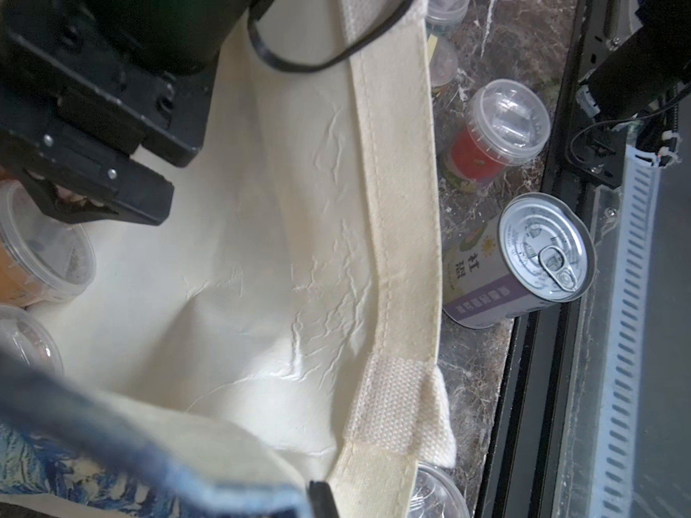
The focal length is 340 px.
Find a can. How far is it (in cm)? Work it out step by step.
Pixel: (523, 264)
Opposite edges: (498, 214), (529, 311)
Span in pixels = √((529 - 498)² + (311 - 214)²) = 102 px
Actual span ≈ 6.6 cm
Depth = focal length · actual span / span in pixels = 340 · 6.6 / 102 = 22.0 cm
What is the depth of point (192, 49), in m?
0.12
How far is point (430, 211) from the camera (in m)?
0.16
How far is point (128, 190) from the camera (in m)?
0.13
